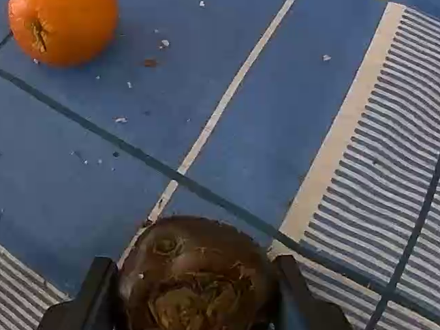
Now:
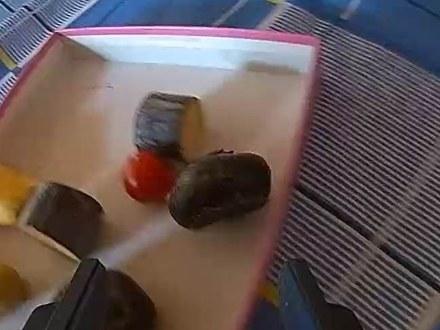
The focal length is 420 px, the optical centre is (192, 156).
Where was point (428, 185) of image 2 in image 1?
out of view
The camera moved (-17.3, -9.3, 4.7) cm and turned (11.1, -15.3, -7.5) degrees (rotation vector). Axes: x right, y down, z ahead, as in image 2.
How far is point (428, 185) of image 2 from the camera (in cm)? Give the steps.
Match in image 1: out of view, so can't triangulate
Estimated depth: about 18.1 cm
